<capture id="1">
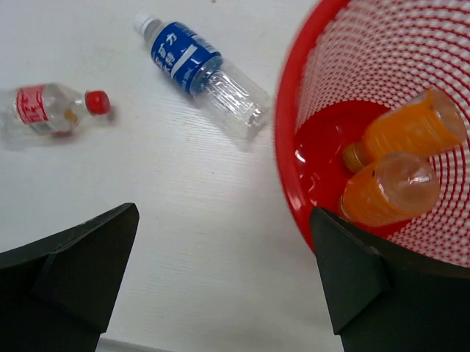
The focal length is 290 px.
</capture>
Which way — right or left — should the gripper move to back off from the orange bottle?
Left

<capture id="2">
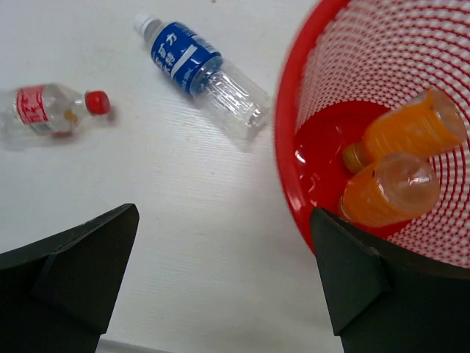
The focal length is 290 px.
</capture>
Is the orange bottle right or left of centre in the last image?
Right

